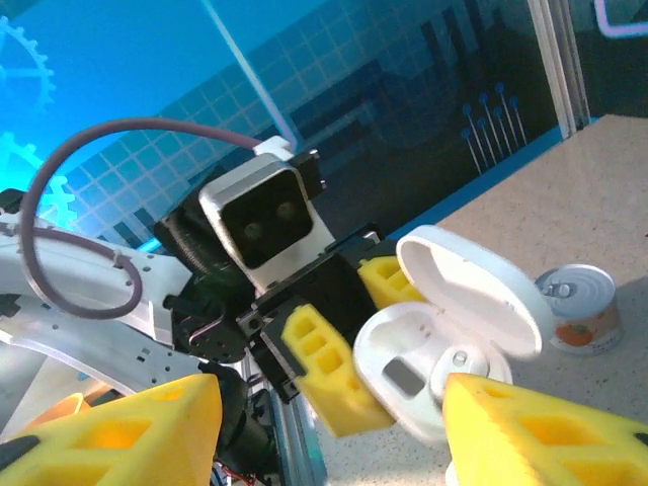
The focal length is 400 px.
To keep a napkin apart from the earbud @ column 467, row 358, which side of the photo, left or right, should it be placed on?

left

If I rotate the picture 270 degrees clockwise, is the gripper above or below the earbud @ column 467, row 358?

below

